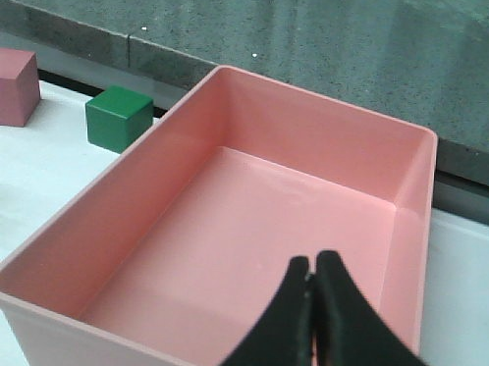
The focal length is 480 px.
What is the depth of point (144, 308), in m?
0.375
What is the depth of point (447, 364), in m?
0.400
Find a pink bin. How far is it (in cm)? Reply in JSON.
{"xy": [412, 230], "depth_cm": 41.9}
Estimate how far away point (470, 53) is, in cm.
72.7
